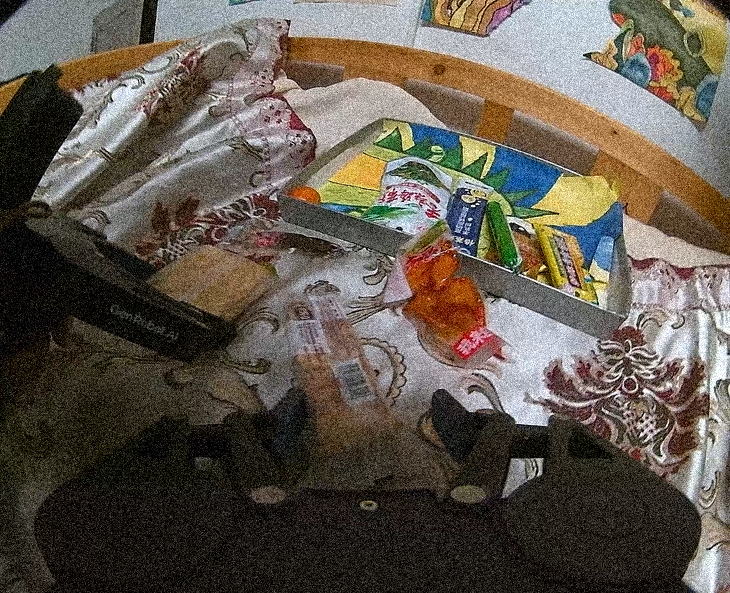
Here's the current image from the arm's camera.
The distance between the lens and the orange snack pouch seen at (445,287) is 24.5 cm.
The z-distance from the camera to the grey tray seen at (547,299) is 25.1 cm.
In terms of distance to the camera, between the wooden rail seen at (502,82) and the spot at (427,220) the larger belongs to the wooden rail seen at (502,82).
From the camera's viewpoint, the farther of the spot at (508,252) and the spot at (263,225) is the spot at (263,225).
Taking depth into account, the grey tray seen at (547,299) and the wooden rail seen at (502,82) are 36.4 cm apart.
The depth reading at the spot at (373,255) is 30.3 cm.
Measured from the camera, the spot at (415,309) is 25.4 cm away.
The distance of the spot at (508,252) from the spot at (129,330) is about 26.0 cm.
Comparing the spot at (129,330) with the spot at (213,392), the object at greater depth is the spot at (213,392).
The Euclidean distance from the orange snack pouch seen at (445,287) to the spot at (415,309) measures 2.8 cm.
